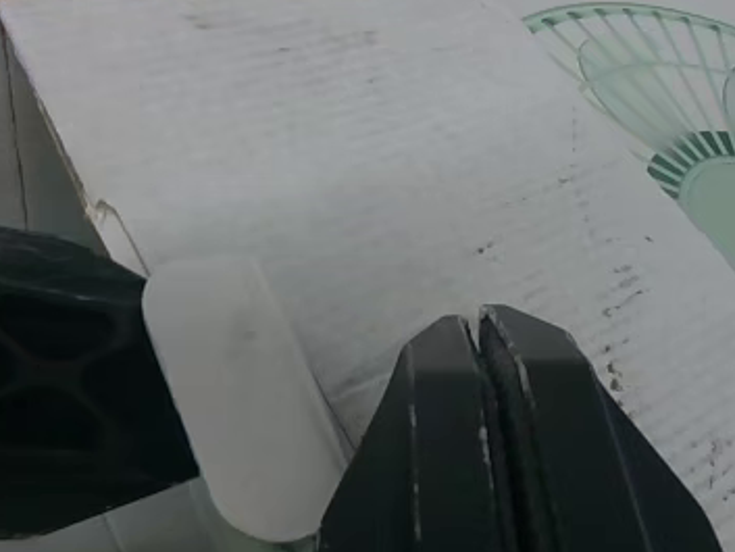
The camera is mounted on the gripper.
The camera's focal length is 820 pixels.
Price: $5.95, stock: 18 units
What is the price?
The price is $5.95.

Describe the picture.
Dark gripper jaws point at a scuffed, ridged white surface, with a smooth rounded white piece and a black object to the left and a pale green slatted shape at top right.

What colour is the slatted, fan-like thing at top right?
Pale green

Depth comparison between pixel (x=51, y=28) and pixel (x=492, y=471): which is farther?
I'd go with pixel (x=51, y=28).

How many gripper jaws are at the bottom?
There are two gripper jaws.

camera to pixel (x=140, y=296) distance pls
I'd say 9.4 cm.

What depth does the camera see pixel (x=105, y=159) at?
The depth is 11.1 cm.

